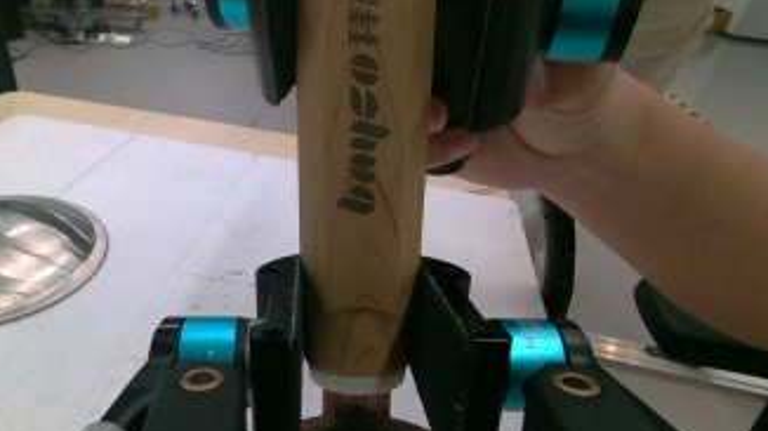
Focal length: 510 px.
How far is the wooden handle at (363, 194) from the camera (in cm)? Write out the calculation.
Actual size ≈ 2.0 cm
Endpoints: (300, 194), (422, 194)
Size in the image = 422 - 300 = 122 px
Depth = focal length * actual size / size in the image = 510 * 2.0 / 122 = 8.4 cm
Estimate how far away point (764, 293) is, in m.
0.254
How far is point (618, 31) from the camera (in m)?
0.109
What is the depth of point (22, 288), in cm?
30.9
